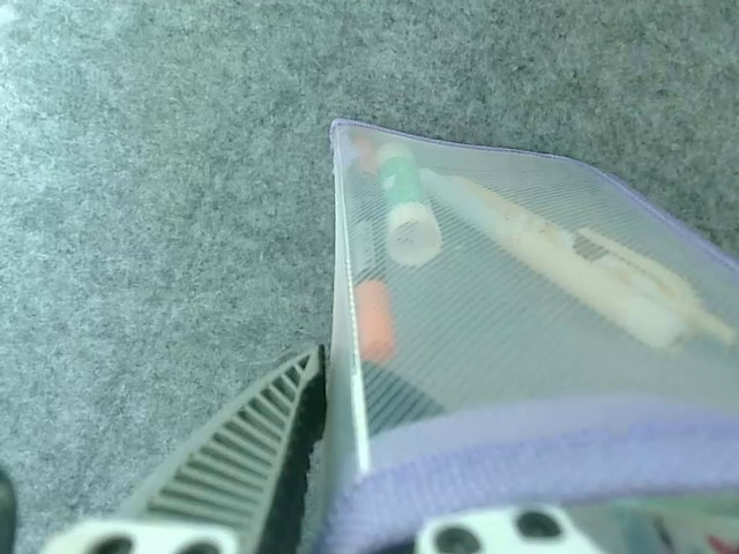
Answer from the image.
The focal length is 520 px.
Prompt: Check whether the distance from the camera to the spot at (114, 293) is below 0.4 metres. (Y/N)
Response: Y.

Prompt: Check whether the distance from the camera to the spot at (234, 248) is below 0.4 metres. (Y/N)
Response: Y.

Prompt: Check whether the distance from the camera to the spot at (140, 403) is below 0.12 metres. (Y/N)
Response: N.

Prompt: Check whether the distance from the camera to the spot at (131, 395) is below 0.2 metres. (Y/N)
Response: N.

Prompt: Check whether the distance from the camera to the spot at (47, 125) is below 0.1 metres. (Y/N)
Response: N.

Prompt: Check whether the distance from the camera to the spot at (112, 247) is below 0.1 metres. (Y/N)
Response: N.

